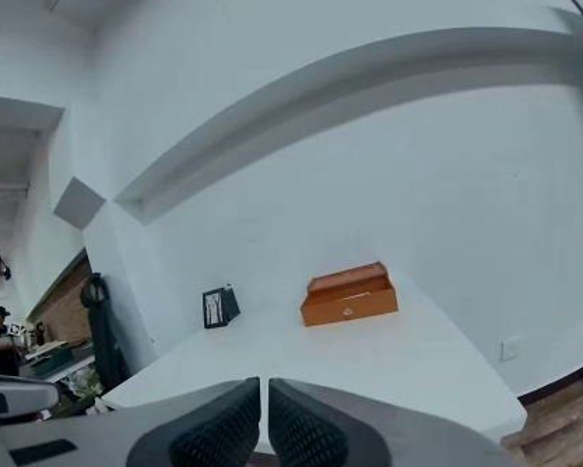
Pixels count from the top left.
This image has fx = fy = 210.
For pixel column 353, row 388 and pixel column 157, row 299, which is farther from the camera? Given pixel column 353, row 388 and pixel column 157, row 299, the farther one from the lens is pixel column 157, row 299.
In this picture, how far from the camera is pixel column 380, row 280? Seen from the camera, pixel column 380, row 280 lies at a depth of 63.9 cm.
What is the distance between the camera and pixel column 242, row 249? Seen from the camera, pixel column 242, row 249 lies at a depth of 93.2 cm.
